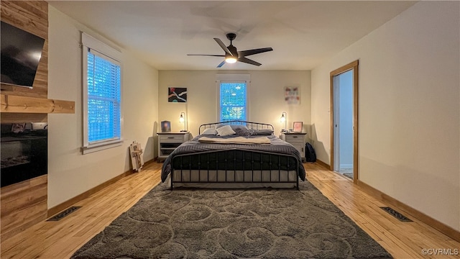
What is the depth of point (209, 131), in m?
5.428
